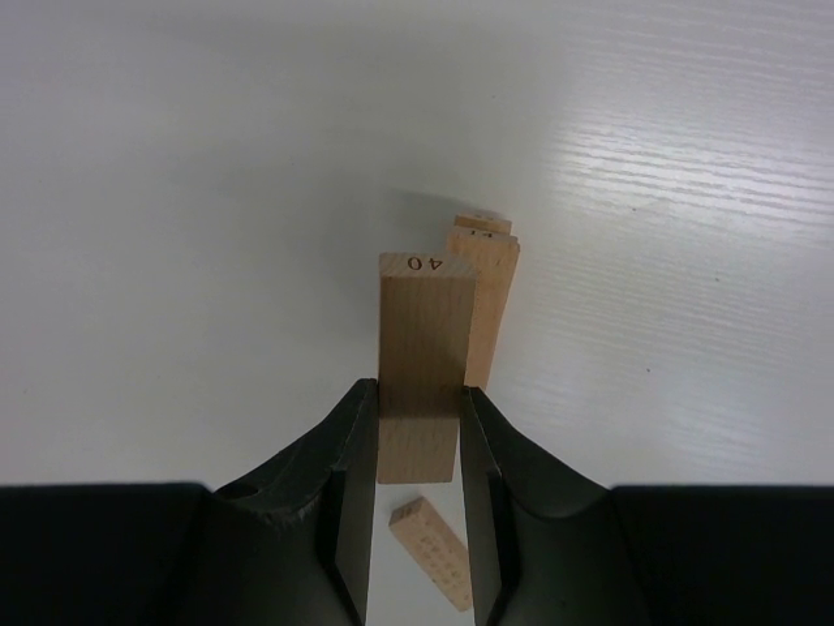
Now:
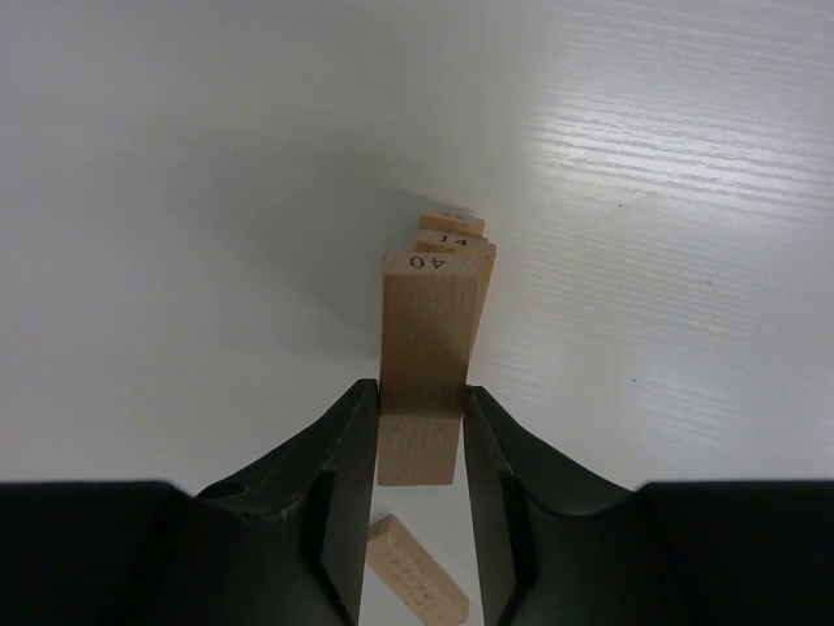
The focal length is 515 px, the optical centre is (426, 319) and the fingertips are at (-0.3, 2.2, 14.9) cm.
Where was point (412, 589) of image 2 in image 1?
[440, 567]
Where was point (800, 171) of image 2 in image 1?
[799, 178]
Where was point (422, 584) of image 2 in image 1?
[450, 563]
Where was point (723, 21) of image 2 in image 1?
[725, 46]
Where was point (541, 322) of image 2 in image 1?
[561, 316]
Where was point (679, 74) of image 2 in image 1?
[686, 93]
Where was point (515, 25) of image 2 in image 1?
[539, 52]
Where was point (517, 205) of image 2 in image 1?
[541, 209]
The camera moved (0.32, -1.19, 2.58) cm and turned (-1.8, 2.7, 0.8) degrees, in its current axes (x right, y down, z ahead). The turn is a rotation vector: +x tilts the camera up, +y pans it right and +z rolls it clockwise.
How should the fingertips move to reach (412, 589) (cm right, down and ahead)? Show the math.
Same point in image 1: (440, 567)
Lens distortion: small
With the camera's turn undone = (440, 567) rotated by (1.8, -2.7, -0.8) degrees = (419, 547)
Disparity in y = 547 - 589 = -42 px
Pixels from centre = 547 - 319 = 228 px
Depth = (focal length · move down - pixels from centre · move ahead) / disparity = (515 · (-1.19) - 228 · 2.58) / (-42) = (-612.85 - 588.24) / (-42) = -1201.09 / (-42) = 28.6 cm
Right of the camera ≈ -0.8 cm
Down from the camera ≈ 15.2 cm
From the fingertips = (right, down, depth) - fingertips = (-0.8, 15.2, 28.6) - (-0.3, 2.2, 14.9) = (-0.5, 13.0, 13.7) cm
Between the fingers? no
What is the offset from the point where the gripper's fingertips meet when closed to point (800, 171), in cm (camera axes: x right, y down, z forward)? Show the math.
Same point in image 1: (799, 178)
Lens distortion: small
With the camera's turn undone = (799, 178) rotated by (1.8, -2.7, -0.8) degrees = (764, 160)
Disparity in x = 764 - 800 = -36 px
Pixels from centre = 764 - 426 = 338 px
Depth = (focal length · move right - pixels from centre · move ahead) / disparity = (515 · 0.32 - 338 · 2.58) / (-36) = (164.8 - 872.04) / (-36) = -707.24 / (-36) = 19.6 cm
Right of the camera ≈ 14.5 cm
Down from the camera ≈ -5.7 cm
From the fingertips = (right, down, depth) - fingertips = (14.5, -5.7, 19.6) - (-0.3, 2.2, 14.9) = (14.8, -7.9, 4.7) cm
Between the fingers? no
